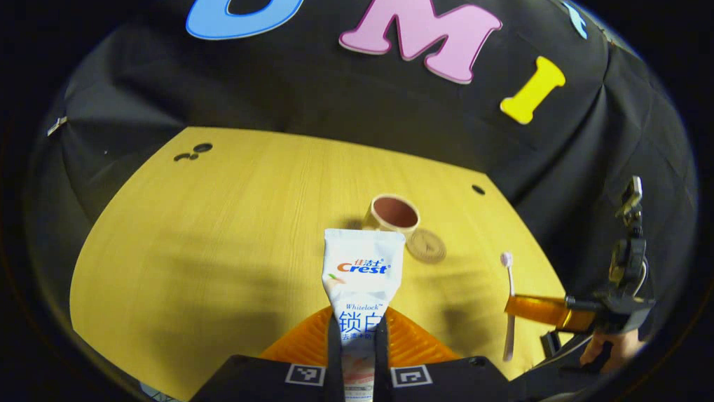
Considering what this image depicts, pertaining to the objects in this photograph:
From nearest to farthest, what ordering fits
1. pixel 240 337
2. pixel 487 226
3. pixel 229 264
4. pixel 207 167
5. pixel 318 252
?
pixel 240 337 < pixel 229 264 < pixel 318 252 < pixel 207 167 < pixel 487 226

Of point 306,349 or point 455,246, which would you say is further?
point 455,246

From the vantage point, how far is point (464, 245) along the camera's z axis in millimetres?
434

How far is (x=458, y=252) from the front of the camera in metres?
0.416

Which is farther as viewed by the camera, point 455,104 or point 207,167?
point 455,104

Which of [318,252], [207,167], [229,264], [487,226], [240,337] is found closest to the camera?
[240,337]

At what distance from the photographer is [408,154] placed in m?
0.689

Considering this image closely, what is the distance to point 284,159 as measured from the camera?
0.508 meters

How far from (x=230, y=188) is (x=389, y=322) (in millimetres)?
399

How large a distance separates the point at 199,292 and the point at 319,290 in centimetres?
17.4

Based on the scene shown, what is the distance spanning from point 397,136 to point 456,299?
0.513 m

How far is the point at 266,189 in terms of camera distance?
414mm

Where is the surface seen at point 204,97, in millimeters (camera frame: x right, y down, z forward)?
(-433, -338, 463)

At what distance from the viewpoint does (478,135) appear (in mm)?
602

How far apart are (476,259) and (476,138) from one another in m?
0.438

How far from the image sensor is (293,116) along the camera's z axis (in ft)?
1.857

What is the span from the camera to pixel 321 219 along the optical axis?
0.394 m

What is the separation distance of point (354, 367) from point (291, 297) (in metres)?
0.191

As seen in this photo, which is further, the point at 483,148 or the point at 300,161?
the point at 483,148

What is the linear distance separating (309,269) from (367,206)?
0.649 feet

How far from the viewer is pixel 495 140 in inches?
24.01

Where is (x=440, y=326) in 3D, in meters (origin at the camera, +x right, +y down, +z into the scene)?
(0.129, 0.218, 0.278)

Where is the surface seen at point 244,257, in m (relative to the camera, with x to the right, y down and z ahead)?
(-0.168, 0.092, 0.293)
